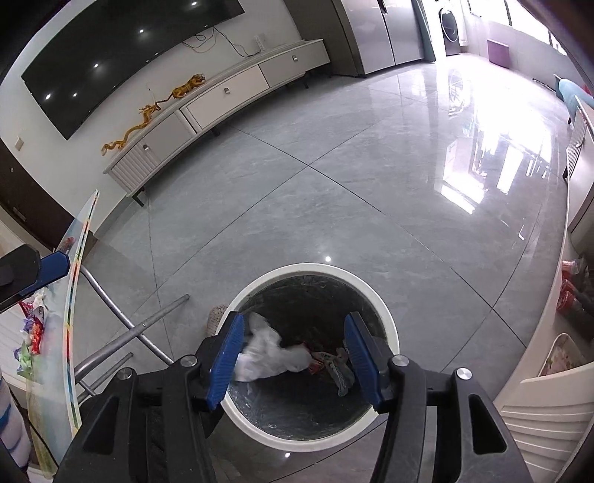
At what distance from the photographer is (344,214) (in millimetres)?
676

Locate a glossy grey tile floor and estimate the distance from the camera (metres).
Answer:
(334, 178), 0.771 metres

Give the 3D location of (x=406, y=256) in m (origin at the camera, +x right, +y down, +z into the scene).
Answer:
(0.293, -0.005, 0.540)

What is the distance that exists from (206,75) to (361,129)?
4.132 ft

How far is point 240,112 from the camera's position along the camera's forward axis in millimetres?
1528

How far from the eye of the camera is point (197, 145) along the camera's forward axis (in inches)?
57.59

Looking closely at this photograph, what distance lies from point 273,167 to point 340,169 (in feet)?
1.029

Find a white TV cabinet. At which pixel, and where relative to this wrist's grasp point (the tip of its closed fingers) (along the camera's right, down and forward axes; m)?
[230, 97], offset (-0.416, -1.109, 1.068)

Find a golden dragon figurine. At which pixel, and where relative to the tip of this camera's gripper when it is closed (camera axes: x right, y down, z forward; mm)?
(134,128), offset (-1095, -931, 964)

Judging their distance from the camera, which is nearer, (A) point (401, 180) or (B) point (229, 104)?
(A) point (401, 180)

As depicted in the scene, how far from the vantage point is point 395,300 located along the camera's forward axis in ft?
1.633

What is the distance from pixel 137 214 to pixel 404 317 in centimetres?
163.7

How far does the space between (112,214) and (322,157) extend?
174.0 centimetres

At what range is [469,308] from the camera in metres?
0.415

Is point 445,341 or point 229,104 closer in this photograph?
point 445,341

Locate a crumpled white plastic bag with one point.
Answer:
(271, 355)

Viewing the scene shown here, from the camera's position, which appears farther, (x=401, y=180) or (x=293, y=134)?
(x=293, y=134)

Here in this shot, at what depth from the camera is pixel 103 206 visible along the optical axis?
135.6 cm

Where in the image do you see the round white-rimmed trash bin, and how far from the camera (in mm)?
(317, 269), 308 mm

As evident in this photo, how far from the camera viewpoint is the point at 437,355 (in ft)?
1.307

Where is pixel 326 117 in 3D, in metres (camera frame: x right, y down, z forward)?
(0.174, -0.747, 1.039)

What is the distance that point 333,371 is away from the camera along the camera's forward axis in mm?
383
